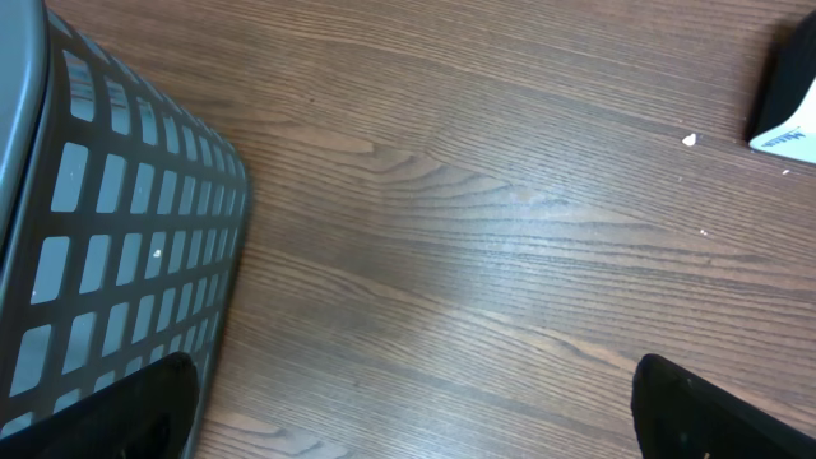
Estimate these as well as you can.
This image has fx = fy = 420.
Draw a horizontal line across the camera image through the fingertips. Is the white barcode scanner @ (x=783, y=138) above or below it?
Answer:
above
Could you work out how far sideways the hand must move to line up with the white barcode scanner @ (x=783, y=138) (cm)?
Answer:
30.9 right
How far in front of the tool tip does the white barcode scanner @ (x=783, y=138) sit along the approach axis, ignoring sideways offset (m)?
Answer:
0.269
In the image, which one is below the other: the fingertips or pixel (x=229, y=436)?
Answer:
pixel (x=229, y=436)
